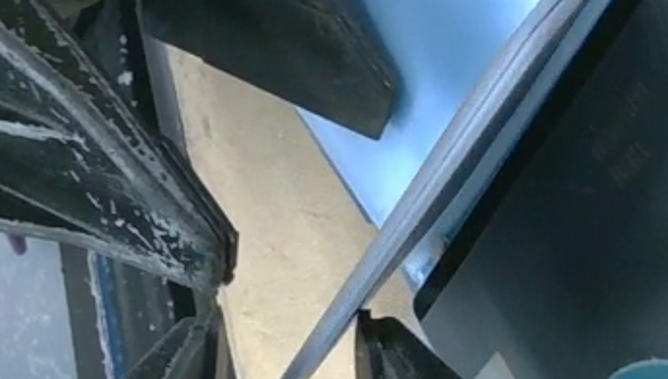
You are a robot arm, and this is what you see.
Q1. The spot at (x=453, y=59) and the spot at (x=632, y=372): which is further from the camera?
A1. The spot at (x=453, y=59) is further away.

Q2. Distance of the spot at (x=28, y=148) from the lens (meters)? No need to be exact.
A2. It's roughly 0.16 metres from the lens.

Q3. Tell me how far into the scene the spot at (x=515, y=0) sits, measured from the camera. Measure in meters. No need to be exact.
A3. Approximately 0.16 metres.

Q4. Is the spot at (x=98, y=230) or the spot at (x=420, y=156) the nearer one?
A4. The spot at (x=98, y=230).

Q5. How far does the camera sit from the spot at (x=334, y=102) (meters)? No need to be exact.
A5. The spot at (x=334, y=102) sits about 0.19 metres away.

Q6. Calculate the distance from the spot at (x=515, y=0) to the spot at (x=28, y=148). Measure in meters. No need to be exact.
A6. Looks like 0.10 metres.

